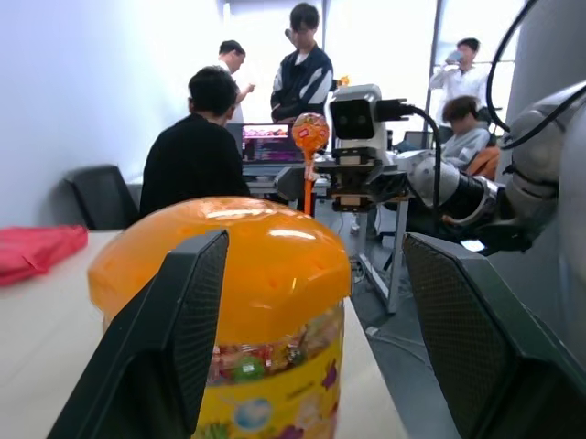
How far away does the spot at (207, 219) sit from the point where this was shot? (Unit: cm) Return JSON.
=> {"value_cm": 18.9}
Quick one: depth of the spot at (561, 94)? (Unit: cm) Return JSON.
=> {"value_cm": 32.6}
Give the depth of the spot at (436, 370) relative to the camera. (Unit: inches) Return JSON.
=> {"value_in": 3.3}
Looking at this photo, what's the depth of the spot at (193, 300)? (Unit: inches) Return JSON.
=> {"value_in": 2.8}
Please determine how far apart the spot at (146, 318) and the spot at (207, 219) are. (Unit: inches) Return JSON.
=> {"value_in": 5.1}
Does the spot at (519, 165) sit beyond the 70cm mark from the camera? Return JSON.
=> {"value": false}
